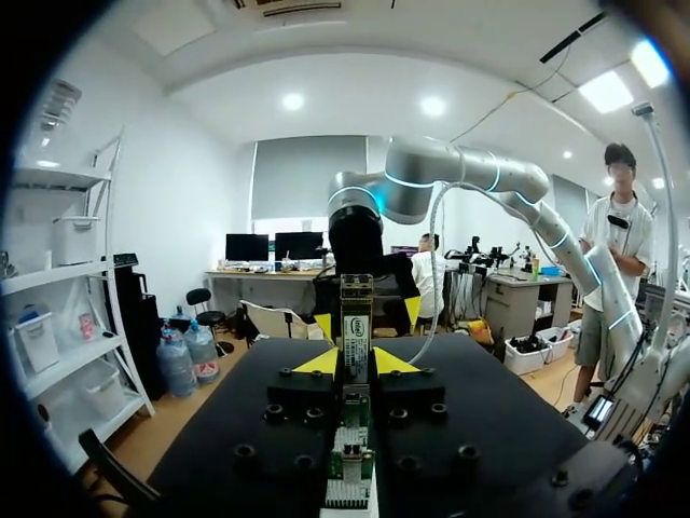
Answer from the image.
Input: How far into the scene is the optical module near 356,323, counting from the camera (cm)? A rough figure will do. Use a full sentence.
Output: The optical module near 356,323 has a depth from the camera of 10 cm.
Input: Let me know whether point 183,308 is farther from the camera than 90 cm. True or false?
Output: True.
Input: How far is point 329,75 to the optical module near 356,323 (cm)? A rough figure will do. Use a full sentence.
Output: Measured in 3D, the distance from point 329,75 to the optical module near 356,323 is 228 cm.
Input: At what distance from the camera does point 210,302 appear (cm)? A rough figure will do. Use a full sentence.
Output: Measured from the camera, point 210,302 is 240 cm away.
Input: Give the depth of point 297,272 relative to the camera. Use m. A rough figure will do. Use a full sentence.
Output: The z-distance from the camera to point 297,272 is 2.49 m.
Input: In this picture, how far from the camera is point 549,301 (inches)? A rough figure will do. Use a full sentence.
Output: The distance from the camera to point 549,301 is 66 in.
